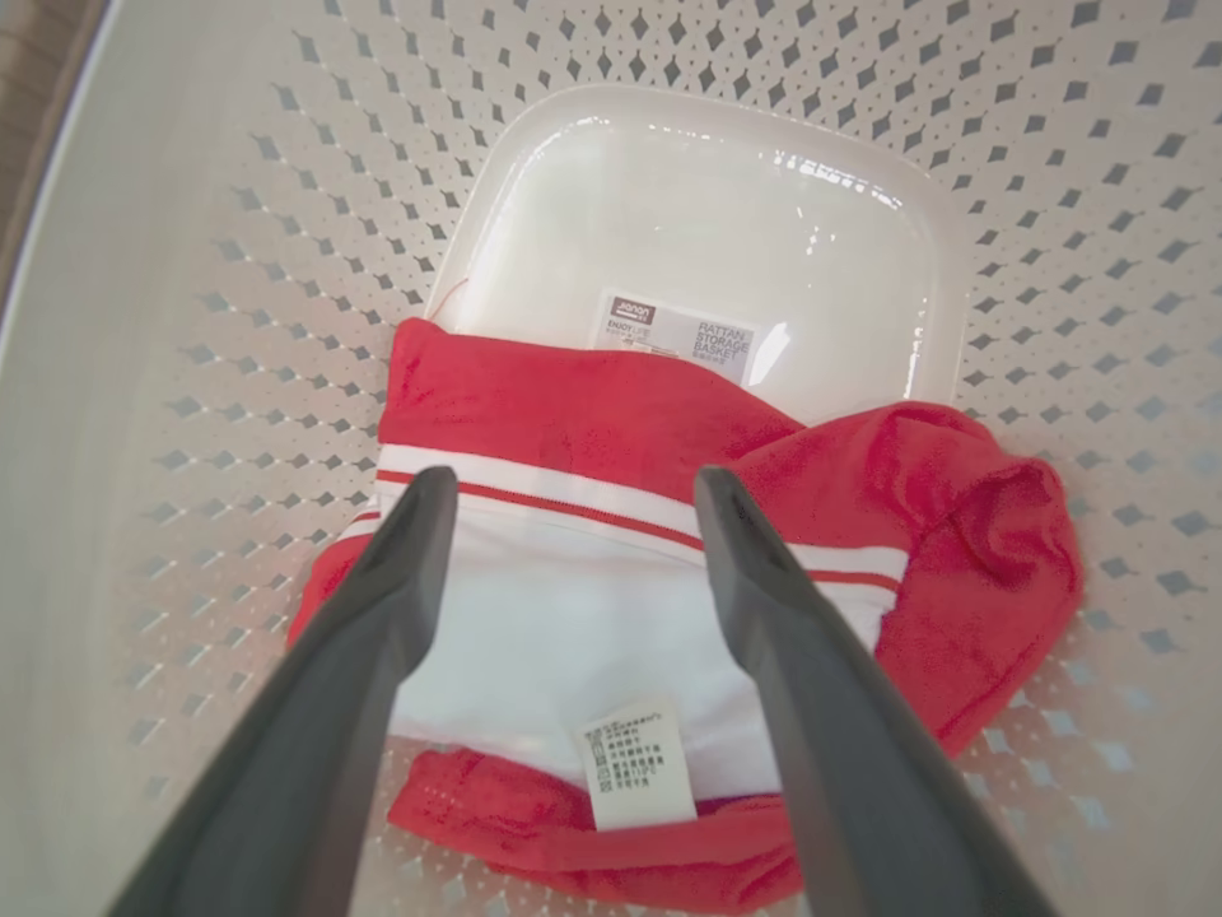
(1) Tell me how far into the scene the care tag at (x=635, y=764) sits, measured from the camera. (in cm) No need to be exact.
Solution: Around 16 centimetres.
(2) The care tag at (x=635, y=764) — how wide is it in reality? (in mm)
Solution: Around 26 millimetres.
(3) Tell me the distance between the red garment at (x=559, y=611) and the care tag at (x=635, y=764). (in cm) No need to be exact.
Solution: Around 4 centimetres.
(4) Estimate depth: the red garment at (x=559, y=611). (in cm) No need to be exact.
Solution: Around 17 centimetres.
